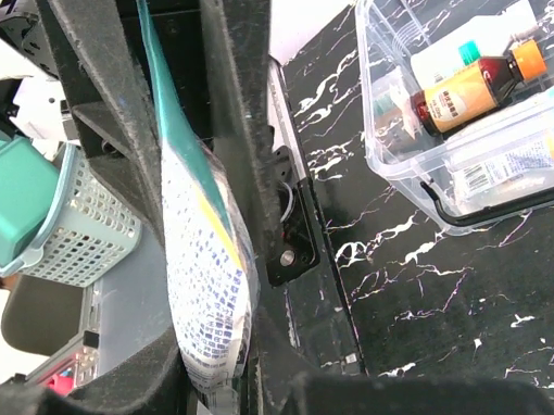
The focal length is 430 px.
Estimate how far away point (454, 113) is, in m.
0.375
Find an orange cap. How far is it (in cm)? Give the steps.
Location: (531, 63)
Opposite edges: (522, 44), (537, 76)
Apparent size = √((537 − 522)² + (76 − 44)²) = 35 px
True size ≈ 2.8 cm
Distance from the camera = focal length × true size / apparent size = 430 × 2.8 / 35 = 34.4 cm
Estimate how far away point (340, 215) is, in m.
0.472
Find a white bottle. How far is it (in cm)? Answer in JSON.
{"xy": [492, 35], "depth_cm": 36.9}
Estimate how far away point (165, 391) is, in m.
0.073
